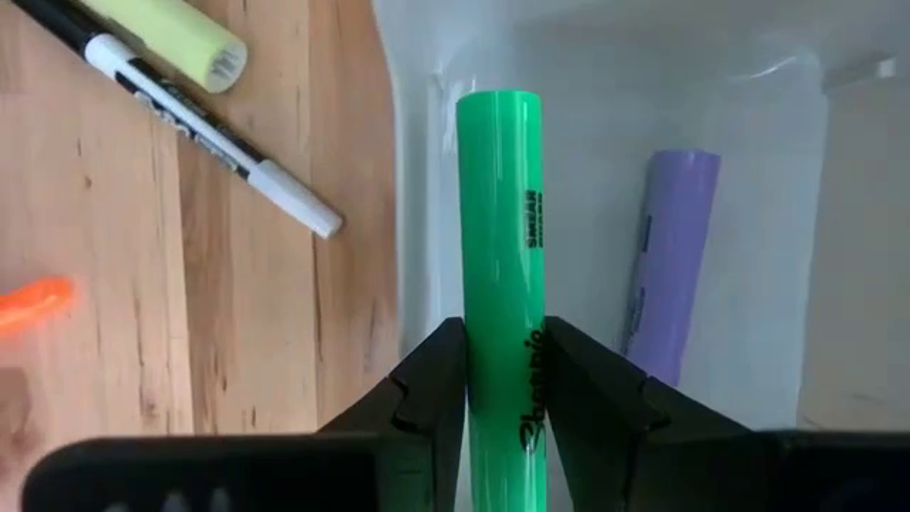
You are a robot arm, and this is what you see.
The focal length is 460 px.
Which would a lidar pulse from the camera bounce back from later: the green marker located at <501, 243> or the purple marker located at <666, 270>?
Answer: the purple marker
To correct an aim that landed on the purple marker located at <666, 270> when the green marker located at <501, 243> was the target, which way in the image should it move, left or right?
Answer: left
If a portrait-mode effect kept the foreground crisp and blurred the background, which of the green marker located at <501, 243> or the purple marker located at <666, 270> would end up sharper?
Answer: the green marker
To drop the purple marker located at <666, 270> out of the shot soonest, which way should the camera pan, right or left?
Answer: left
